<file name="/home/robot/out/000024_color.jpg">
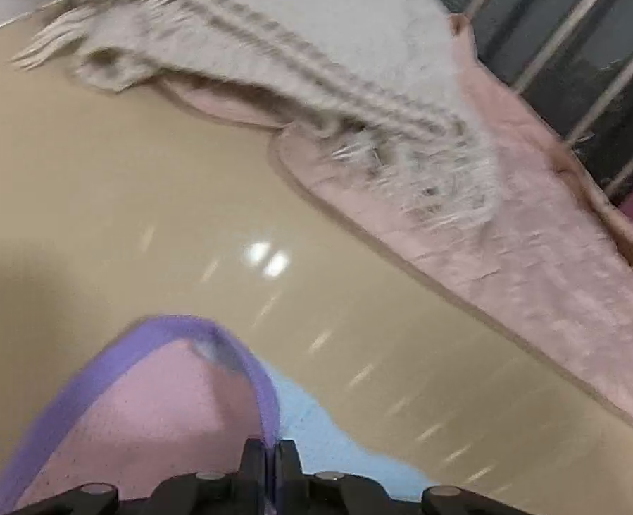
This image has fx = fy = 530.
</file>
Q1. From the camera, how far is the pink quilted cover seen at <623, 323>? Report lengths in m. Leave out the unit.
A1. 0.47

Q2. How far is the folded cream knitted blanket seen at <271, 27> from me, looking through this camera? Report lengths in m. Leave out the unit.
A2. 0.30

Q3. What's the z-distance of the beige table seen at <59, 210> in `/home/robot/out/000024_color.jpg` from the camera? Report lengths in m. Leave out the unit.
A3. 0.20

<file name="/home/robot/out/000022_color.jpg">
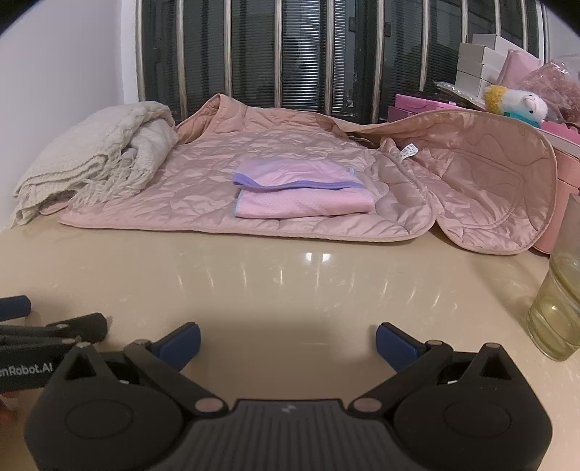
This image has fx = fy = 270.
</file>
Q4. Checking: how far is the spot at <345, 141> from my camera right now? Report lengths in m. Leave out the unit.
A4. 0.52

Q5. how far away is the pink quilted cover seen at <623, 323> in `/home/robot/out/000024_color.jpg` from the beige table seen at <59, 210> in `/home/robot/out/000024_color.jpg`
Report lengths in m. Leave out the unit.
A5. 0.51

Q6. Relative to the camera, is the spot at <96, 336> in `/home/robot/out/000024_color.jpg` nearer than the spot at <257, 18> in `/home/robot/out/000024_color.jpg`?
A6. yep

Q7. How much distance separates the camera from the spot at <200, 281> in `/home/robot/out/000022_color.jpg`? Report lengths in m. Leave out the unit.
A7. 0.19

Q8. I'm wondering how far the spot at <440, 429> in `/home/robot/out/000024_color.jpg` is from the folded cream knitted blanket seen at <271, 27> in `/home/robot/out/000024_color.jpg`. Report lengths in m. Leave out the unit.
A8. 0.24

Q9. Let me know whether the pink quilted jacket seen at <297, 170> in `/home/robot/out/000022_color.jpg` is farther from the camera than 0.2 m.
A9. yep

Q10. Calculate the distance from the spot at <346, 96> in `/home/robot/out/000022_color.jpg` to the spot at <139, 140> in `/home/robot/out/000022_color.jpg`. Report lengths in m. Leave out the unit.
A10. 0.60

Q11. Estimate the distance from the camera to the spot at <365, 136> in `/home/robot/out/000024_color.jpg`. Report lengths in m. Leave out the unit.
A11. 0.34

